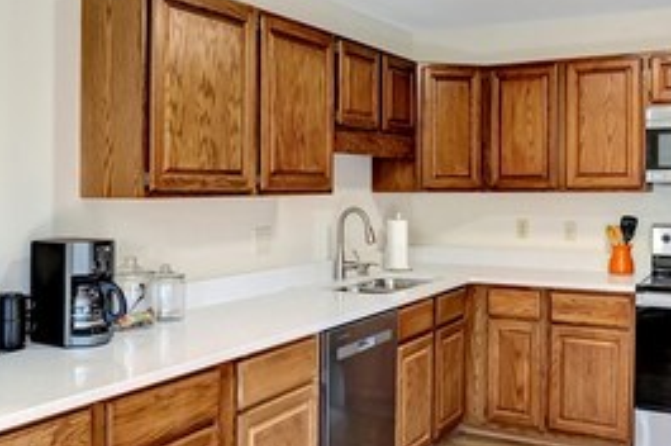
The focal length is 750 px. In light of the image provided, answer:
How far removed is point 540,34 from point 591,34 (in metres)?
0.31

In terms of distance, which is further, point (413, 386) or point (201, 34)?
point (413, 386)

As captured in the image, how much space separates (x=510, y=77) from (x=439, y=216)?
107 centimetres

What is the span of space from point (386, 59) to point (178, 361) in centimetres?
224

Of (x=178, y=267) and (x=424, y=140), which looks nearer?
(x=178, y=267)

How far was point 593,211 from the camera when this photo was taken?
14.4 ft

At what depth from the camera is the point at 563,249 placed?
4.50 metres

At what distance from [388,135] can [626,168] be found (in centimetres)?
130

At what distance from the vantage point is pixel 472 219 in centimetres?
481

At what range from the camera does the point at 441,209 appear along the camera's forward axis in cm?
491

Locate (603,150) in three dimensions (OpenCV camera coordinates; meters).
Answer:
(1.48, -0.40, 4.06)

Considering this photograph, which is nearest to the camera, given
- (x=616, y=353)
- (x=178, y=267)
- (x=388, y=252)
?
(x=178, y=267)

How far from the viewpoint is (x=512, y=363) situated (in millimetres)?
4049

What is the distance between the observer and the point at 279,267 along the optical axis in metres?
3.68

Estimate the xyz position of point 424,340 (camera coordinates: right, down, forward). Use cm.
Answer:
(43, 56, 365)

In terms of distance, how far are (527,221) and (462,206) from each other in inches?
17.4

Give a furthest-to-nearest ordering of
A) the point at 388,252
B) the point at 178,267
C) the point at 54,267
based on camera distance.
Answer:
1. the point at 388,252
2. the point at 178,267
3. the point at 54,267

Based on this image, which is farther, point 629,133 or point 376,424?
point 629,133

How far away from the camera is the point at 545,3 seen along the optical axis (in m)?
4.11

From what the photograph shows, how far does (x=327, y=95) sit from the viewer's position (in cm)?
340

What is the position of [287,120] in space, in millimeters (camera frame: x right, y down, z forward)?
(-199, -437, 3130)

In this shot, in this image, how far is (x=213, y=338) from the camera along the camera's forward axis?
2547 mm

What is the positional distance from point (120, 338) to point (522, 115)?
2696 millimetres
